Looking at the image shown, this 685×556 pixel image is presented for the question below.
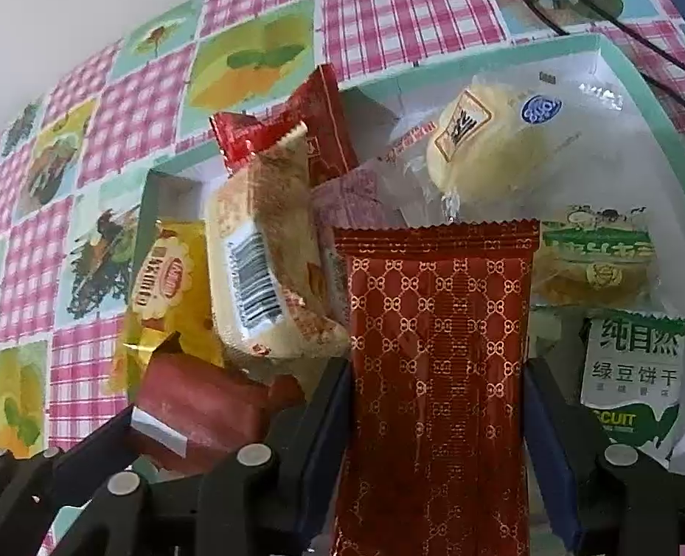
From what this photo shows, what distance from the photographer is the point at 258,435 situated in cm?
13.5

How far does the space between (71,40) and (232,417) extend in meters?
0.528

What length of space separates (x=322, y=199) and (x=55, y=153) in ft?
1.212

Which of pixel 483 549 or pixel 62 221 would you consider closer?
pixel 483 549

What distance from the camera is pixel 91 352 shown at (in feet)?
0.918

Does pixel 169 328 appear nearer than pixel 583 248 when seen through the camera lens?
No

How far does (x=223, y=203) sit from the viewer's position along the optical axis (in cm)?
17.8

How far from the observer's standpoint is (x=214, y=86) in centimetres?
32.2

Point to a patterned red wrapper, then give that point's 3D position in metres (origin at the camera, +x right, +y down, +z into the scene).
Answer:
[435,394], at (0.023, 0.030, 0.114)

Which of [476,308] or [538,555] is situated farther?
[538,555]

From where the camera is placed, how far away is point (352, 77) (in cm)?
27.6

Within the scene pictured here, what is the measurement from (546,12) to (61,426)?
441mm

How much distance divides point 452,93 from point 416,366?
178mm

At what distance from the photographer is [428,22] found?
0.271 m

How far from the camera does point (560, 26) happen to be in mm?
234

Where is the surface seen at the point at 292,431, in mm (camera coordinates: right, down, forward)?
(-12, 33, 95)

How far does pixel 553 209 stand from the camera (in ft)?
0.650

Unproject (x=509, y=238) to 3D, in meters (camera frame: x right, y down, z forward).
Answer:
(0.046, -0.011, 0.121)
